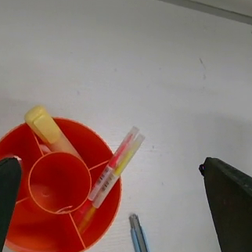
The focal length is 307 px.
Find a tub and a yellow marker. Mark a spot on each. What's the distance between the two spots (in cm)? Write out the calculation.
Tub: at (39, 232), depth ≈ 33.7 cm
Yellow marker: at (47, 128), depth ≈ 31.8 cm
Difference across the image ≈ 11.5 cm
Depth difference = 33.7 - 31.8 = 1.9 cm
Straight-line distance = sqrt(difference across the image^2 + depth difference^2) = sqrt(11.5^2 + 1.9^2) = 11.7 cm
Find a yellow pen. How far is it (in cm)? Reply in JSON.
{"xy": [119, 163], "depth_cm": 34.0}
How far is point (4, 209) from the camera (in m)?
0.13
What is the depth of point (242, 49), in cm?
63.6
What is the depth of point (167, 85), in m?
0.53
